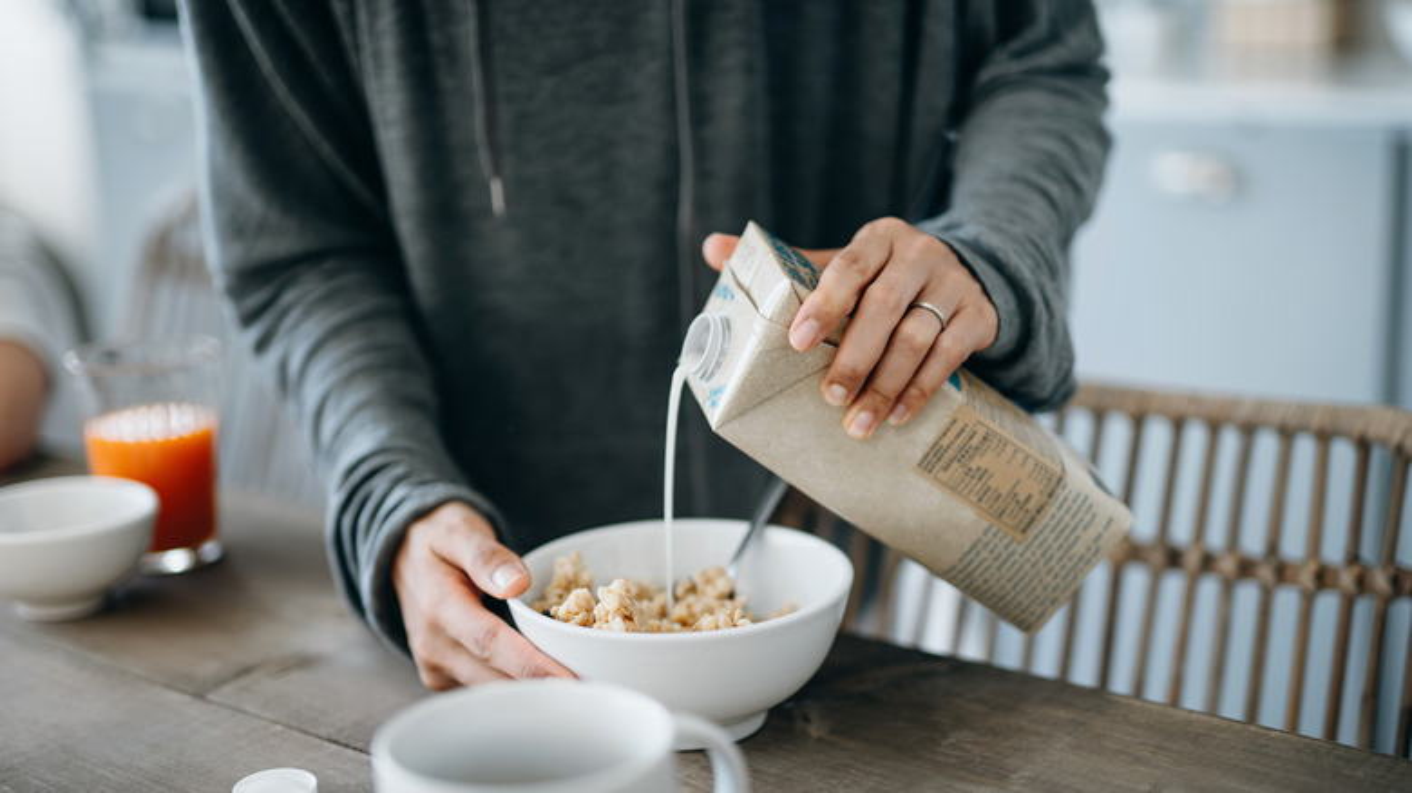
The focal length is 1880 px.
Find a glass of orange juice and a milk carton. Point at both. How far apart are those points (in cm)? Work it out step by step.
Glass of orange juice: pixel (158, 435), depth ≈ 113.6 cm
Milk carton: pixel (913, 469), depth ≈ 83.2 cm
Offset across the image ≈ 42.4 cm
Depth offset = 113.6 - 83.2 = 30.4 cm
Straight-line distance = sqrt(offset across the image^2 + depth offset^2) = sqrt(42.4^2 + 30.4^2) = 52.2 cm
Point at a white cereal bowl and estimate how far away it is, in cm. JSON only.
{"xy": [703, 656], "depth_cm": 79.8}
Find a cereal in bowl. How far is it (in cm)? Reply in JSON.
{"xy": [643, 601], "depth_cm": 89.7}
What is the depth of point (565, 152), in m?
1.105
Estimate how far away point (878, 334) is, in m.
0.816
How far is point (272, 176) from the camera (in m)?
1.113
